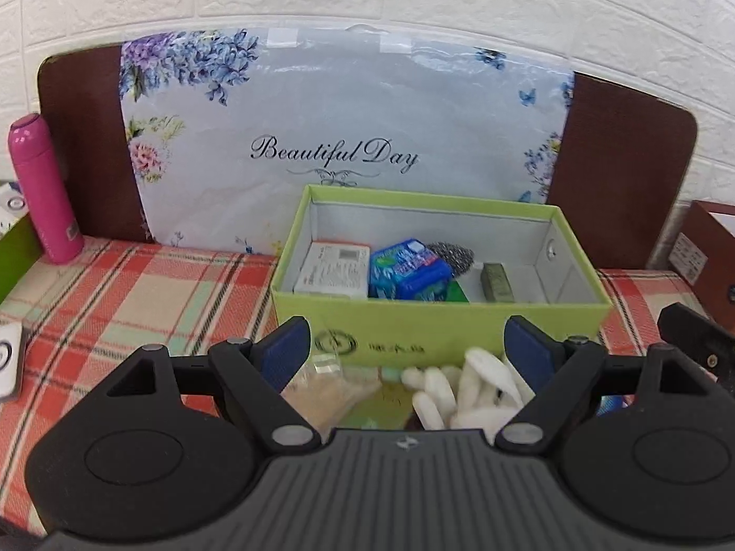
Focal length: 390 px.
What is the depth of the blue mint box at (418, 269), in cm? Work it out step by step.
Real size ≈ 7.1 cm
Opposite edges: (369, 267), (451, 271)
Size in the image = √((451 − 369)² + (271 − 267)²) = 82 px
Distance = focal length × real size / size in the image = 390 × 7.1 / 82 = 33.8 cm
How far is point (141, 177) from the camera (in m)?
0.38
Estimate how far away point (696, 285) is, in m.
0.44
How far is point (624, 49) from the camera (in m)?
0.36
